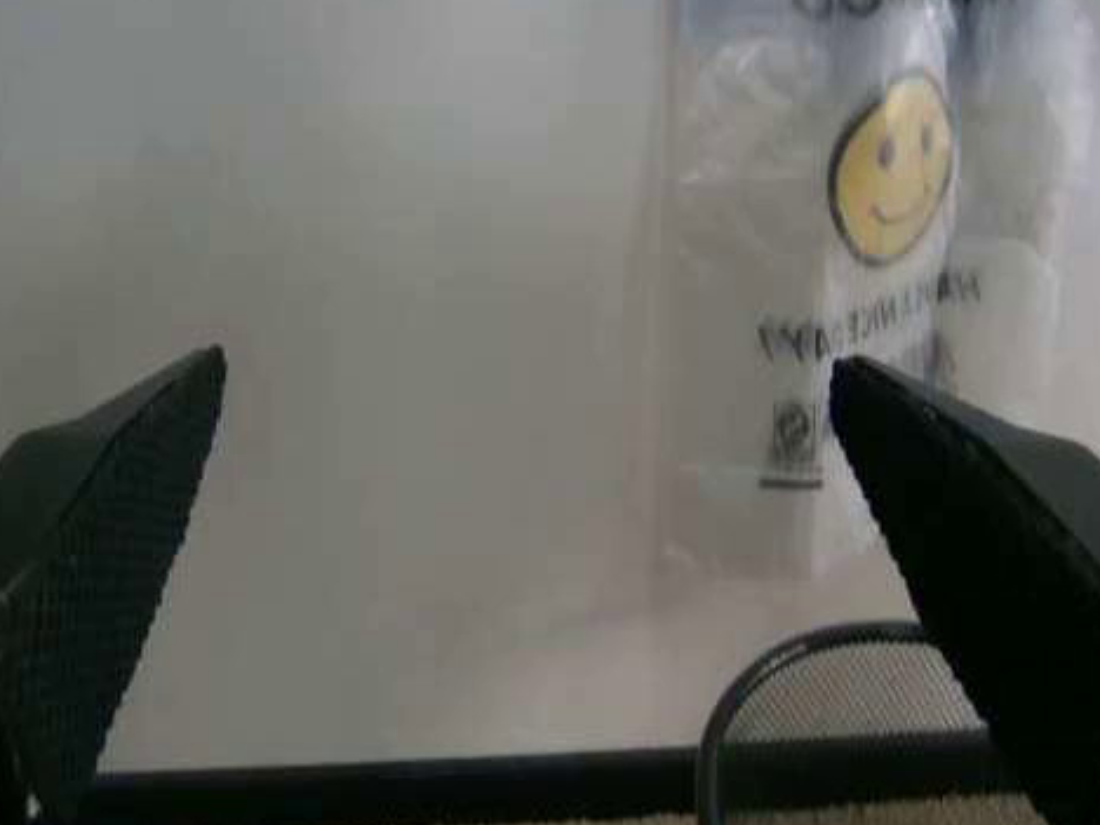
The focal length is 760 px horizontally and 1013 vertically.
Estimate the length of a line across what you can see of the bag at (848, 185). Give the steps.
True size ≈ 26.5 cm
Opposite edges: (669, 177), (1066, 196)
Size in the image = √((1066 - 669)² + (196 - 177)²) = 397 px
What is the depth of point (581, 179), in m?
0.481
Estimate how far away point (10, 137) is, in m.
0.464
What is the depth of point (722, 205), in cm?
45.8
